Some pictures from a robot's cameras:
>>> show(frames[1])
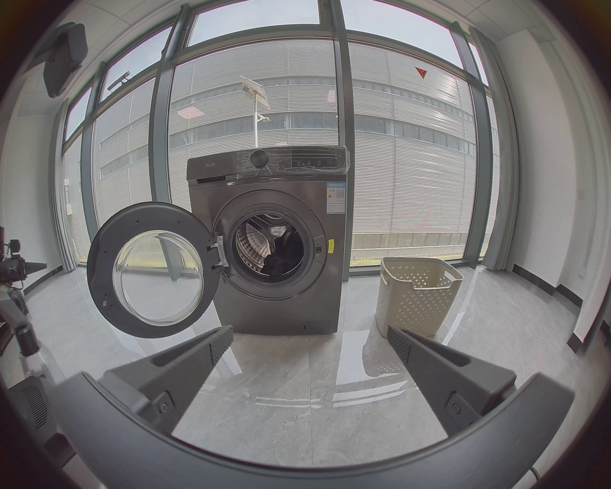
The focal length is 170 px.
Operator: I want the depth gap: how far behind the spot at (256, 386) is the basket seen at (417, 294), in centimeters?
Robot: 9.4 cm
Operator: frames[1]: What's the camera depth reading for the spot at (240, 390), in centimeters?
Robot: 48.2 cm
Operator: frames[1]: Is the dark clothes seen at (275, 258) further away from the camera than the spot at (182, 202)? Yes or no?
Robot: No
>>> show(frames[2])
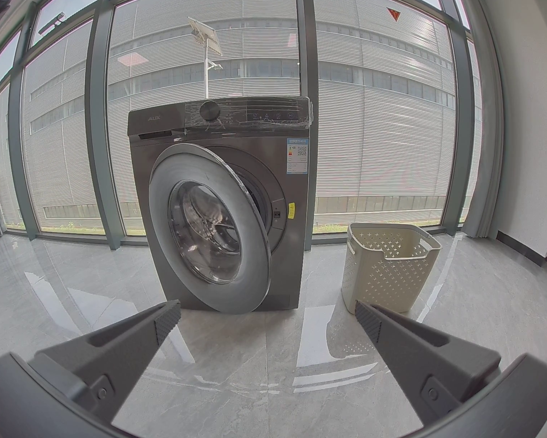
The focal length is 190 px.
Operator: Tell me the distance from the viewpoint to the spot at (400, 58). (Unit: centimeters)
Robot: 89.4 cm
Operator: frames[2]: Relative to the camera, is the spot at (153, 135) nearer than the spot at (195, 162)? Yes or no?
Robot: No
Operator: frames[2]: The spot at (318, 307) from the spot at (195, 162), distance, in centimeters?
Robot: 78.4 cm
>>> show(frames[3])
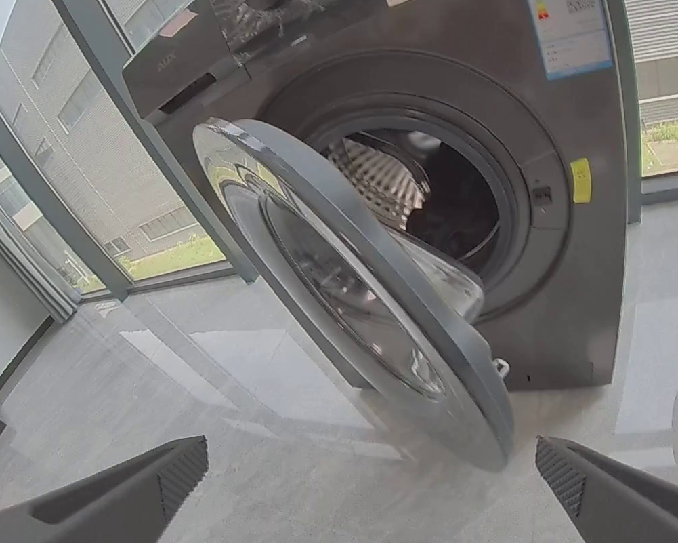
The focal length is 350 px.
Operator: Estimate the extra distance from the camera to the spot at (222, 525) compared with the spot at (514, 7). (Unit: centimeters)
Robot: 49.2 cm
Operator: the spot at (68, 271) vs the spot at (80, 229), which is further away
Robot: The spot at (68, 271)
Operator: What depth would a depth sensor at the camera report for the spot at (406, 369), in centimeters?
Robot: 47.4 cm
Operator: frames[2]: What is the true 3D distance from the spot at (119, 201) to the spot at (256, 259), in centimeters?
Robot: 145.1 cm
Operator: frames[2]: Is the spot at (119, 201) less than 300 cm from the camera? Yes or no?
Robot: Yes
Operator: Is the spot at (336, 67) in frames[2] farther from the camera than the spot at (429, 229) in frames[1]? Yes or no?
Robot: No
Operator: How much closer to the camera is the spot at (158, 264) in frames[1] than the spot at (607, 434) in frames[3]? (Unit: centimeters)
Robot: 10.4 cm
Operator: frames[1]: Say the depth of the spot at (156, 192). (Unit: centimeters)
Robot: 98.8 cm
